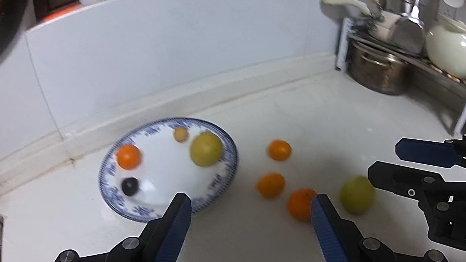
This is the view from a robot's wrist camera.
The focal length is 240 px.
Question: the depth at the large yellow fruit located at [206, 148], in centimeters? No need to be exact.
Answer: roughly 32 cm

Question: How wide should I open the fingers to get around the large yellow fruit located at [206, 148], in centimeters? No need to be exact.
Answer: roughly 5 cm

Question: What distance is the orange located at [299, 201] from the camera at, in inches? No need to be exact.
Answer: roughly 10 in

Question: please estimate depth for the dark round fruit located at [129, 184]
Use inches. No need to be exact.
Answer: roughly 11 in

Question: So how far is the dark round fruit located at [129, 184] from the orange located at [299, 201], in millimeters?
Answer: roughly 223 mm

